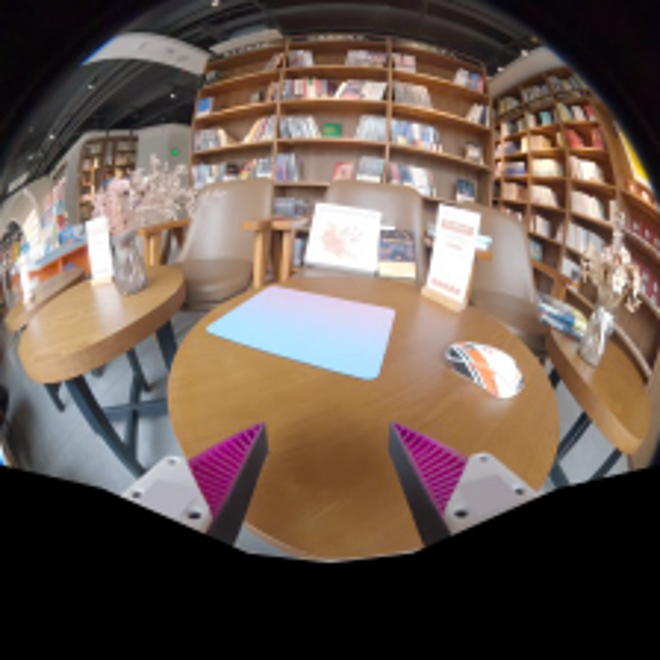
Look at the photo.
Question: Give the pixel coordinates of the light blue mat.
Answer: (304, 328)

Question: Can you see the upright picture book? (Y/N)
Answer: Y

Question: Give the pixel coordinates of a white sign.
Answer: (452, 257)

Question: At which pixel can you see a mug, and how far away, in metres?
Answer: I can't see the mug here.

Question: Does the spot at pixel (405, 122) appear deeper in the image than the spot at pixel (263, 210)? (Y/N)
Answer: Y

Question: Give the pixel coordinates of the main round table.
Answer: (296, 443)

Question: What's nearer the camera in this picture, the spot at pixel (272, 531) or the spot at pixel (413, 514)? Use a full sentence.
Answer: The spot at pixel (272, 531) and the spot at pixel (413, 514) differ in depth, and the closer of them is the spot at pixel (413, 514).

